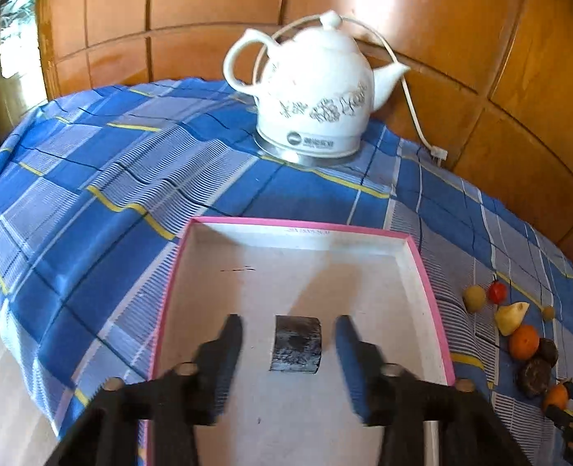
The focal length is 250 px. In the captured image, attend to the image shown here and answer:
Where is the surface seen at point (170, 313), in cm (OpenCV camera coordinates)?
(-7.3, 4.9, 14.2)

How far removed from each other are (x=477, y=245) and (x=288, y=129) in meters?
0.284

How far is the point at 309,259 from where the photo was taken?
208 mm

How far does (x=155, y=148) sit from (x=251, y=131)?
14.0 centimetres

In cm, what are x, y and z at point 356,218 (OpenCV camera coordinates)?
(7.2, -1.5, 25.5)

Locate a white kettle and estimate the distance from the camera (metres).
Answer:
(317, 105), 0.254 metres

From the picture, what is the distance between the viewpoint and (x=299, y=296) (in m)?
0.186

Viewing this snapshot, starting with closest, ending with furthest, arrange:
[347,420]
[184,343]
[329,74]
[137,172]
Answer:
1. [347,420]
2. [184,343]
3. [329,74]
4. [137,172]

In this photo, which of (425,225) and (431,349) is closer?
(431,349)

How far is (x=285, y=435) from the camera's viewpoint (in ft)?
0.386

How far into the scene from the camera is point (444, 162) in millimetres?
411

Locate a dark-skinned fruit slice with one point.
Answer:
(534, 377)

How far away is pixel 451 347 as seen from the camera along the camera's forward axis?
0.507ft

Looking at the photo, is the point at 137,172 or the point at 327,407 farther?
the point at 137,172

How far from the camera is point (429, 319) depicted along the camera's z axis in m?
0.160

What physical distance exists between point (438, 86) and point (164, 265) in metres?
0.482

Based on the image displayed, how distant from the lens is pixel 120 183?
241 millimetres

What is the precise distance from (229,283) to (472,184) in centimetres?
49.4

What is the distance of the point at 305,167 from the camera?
0.985 feet

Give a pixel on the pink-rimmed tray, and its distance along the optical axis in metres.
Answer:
(372, 283), 0.199 metres
